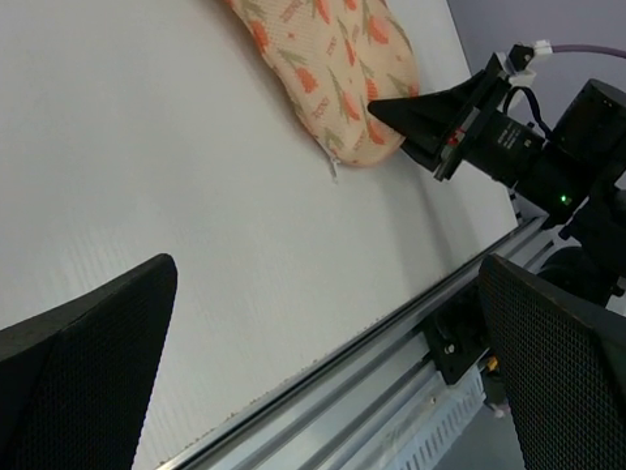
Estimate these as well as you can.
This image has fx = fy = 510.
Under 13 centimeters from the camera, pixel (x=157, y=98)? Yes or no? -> No.
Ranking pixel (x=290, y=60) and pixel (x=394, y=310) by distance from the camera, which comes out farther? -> Pixel (x=394, y=310).
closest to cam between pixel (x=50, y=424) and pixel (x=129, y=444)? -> Pixel (x=50, y=424).
